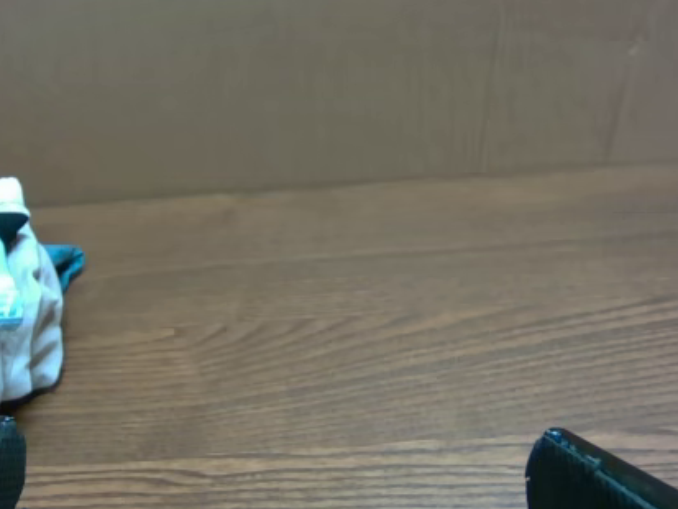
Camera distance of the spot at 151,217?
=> 22.0 in
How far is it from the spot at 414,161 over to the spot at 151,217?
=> 11.8 in
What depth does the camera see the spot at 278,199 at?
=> 23.3 in
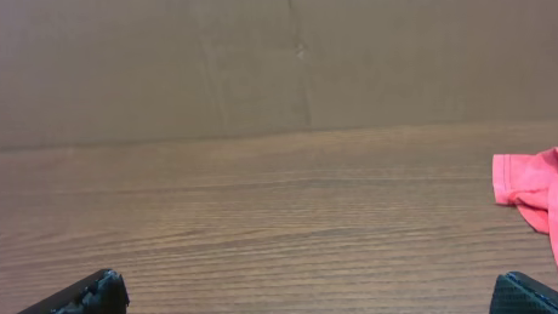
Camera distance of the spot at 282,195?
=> 19.0 in
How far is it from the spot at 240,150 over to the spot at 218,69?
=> 5.2 in
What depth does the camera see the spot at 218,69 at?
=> 24.6 in
